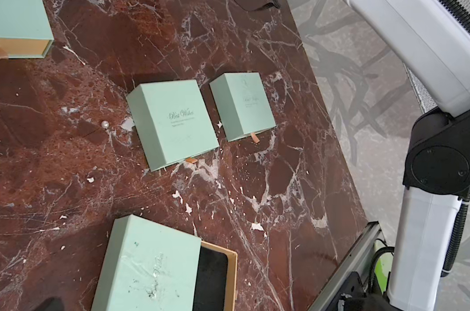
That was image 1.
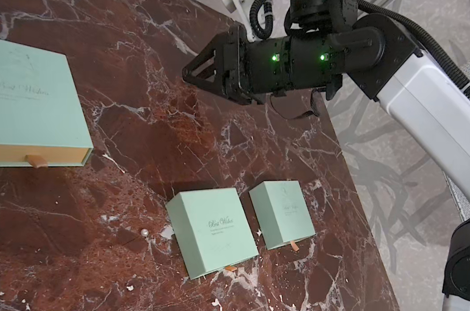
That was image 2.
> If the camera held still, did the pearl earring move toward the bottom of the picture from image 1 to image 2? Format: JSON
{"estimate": "yes"}
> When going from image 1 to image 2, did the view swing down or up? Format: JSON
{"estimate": "up"}
